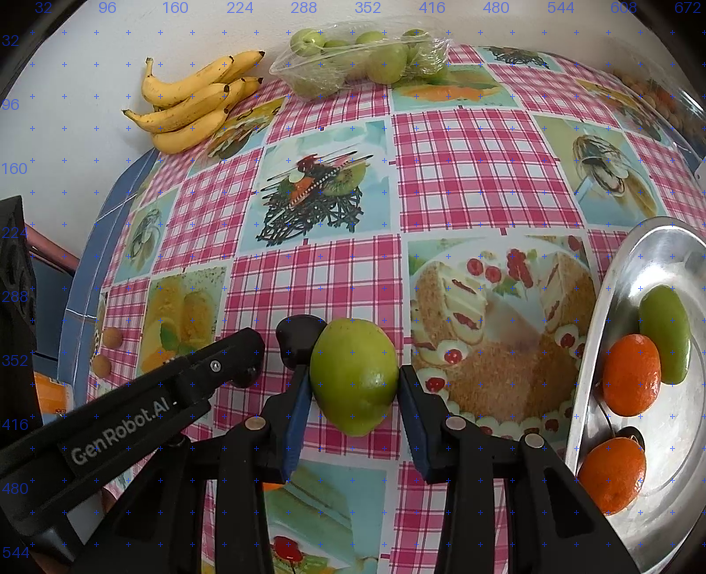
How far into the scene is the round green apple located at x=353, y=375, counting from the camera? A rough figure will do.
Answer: 103mm
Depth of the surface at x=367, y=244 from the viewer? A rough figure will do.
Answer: 160mm
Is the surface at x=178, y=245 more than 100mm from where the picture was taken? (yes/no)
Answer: Yes
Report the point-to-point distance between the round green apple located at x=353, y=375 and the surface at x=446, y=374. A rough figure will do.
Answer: 52mm
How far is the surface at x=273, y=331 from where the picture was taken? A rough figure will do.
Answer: 162mm
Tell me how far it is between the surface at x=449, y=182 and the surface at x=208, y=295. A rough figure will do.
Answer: 192mm
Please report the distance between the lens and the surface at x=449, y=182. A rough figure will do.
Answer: 157mm
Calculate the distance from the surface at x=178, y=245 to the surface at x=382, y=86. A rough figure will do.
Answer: 263mm
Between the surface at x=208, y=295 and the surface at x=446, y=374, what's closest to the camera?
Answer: The surface at x=446, y=374
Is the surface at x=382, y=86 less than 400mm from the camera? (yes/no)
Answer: Yes
